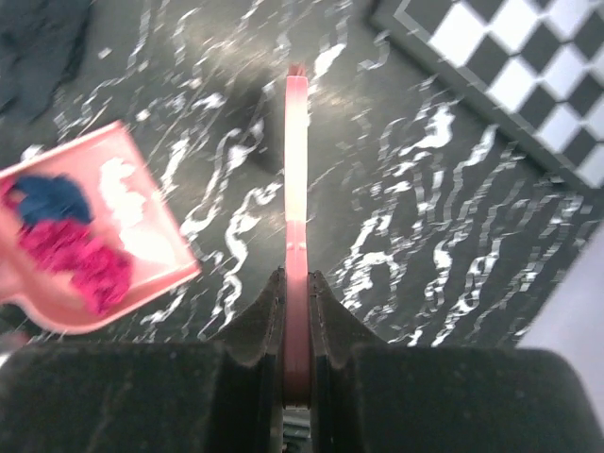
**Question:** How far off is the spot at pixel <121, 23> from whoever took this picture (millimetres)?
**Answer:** around 265 mm

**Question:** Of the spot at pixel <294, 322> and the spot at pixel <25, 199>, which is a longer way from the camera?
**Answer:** the spot at pixel <25, 199>

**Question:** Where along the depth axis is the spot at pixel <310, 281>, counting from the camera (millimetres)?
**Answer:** around 128 mm

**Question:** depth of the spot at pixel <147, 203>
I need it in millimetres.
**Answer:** around 317 mm

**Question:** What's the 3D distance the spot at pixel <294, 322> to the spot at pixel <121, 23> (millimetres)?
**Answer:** around 270 mm

